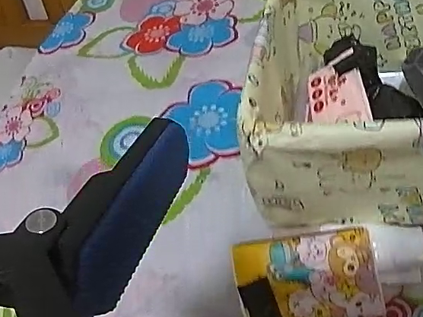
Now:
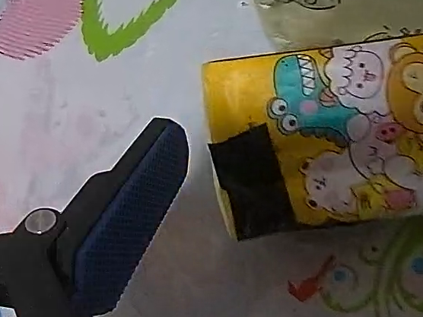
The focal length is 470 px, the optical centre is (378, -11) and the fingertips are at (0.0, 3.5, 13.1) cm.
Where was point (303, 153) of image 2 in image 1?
[287, 290]
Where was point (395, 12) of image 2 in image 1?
[336, 211]
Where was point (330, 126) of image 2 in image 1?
[300, 277]
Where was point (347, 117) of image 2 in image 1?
[308, 272]
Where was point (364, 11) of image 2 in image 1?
[318, 211]
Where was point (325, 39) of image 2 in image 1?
[296, 223]
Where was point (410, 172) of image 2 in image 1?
[343, 299]
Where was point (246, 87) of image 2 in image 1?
[255, 258]
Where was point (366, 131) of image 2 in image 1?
[319, 279]
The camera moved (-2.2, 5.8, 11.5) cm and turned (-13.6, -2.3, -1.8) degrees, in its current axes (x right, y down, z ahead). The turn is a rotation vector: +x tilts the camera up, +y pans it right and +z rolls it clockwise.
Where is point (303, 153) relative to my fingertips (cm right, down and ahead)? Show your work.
Match in image 1: (287, 290)
Lens distortion: too large to triangulate
Depth by eye: about 11.9 cm
Right of the camera: about -2.0 cm
Down from the camera: about 4.4 cm
Offset = (right, down, depth) - fingertips = (-2.0, 4.4, 11.9) - (0.0, 3.5, 13.1) = (-2.0, 0.9, -1.2) cm
If I closed now, would that point be between the fingertips? yes
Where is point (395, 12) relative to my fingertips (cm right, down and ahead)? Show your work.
Match in image 1: (336, 211)
Lens distortion: too large to triangulate
Depth by eye: about 15.5 cm
Right of the camera = (x - centre x) * depth / focal length = (395 - 378) * 15.5 / 470 = 0.6 cm
Down from the camera = (y - centre y) * depth / focal length = (12 - (-11)) * 15.5 / 470 = 0.8 cm
Offset = (right, down, depth) - fingertips = (0.6, 0.8, 15.5) - (0.0, 3.5, 13.1) = (0.6, -2.7, 2.4) cm
If I closed now, would that point be between the fingertips? no
